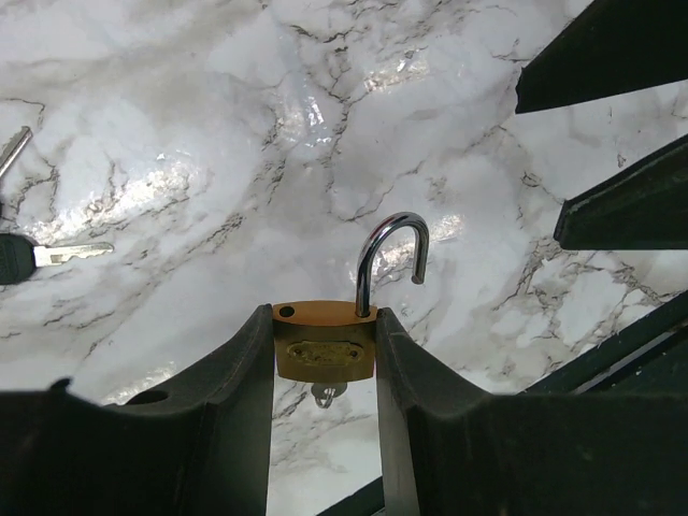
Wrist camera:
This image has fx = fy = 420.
Straight-line distance, the point at (208, 209) to the point at (56, 45)? [mm] Number only.
92

Which one's further back, the point at (76, 112) or the point at (474, 56)?
point at (474, 56)

Depth estimate for the point at (208, 209), please. [mm] Number only.
204

Depth estimate for the point at (0, 275), please. [mm] Number only.
180

Estimate how far from the lens the point at (75, 261) is. [mm] Number only.
192

Are the camera and the point at (102, 240) separated by more than 400 mm? Write 1 for yes and 0 for no.
0

depth from camera for the point at (56, 45)
[mm] Number only.
179

